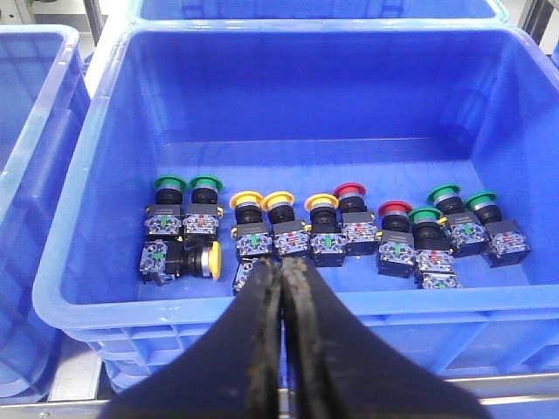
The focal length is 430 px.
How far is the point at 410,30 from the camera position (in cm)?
45.9

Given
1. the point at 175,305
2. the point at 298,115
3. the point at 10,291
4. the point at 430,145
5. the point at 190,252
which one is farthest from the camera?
the point at 430,145

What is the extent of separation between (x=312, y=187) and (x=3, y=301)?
1.082 feet

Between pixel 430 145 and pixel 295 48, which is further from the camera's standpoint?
pixel 430 145

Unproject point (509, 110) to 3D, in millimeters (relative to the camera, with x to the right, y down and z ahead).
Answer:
(250, -87, 470)

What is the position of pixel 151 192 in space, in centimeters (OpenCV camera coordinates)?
(-14.4, 0.3, 48.2)

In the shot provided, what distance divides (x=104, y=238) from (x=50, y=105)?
0.13m

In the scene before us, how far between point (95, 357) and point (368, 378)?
37.4cm

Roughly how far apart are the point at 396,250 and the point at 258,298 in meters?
0.36

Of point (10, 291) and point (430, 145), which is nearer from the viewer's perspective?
point (10, 291)

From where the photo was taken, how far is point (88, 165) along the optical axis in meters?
0.32

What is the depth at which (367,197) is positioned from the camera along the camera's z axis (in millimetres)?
514

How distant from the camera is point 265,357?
0.07 metres

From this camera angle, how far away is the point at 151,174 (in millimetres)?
493

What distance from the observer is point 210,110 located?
0.52 metres

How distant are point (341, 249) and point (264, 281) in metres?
0.34

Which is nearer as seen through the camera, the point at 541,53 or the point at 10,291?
the point at 10,291

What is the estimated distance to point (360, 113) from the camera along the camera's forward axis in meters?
0.54

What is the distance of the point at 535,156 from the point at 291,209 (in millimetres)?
251

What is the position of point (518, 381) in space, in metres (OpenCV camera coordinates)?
(0.206, 0.165, 0.372)

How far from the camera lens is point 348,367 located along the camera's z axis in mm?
65

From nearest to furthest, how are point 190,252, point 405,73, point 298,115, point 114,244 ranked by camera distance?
1. point 114,244
2. point 190,252
3. point 405,73
4. point 298,115

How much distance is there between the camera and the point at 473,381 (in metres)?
0.37
